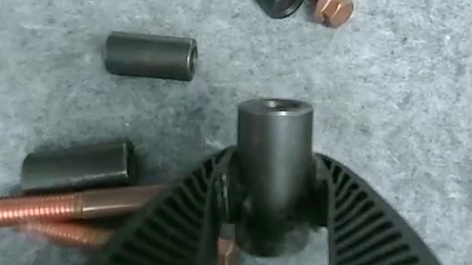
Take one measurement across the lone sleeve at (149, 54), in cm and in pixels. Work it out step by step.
True size ~ 1.7 cm
Edges: (148, 77), (151, 35)
Apparent size = sqrt((151 - 148)**2 + (77 - 35)**2) = 42 px
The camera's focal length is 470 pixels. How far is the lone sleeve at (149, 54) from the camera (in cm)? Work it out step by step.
Depth = focal length * true size / apparent size = 470 * 1.7 / 42 = 19.0 cm
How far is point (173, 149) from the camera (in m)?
0.177
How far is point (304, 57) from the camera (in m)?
0.206
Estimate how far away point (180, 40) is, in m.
0.189
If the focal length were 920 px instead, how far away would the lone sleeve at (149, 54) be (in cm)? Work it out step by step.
Depth = focal length * true size / apparent size = 920 * 1.7 / 42 = 37.2 cm
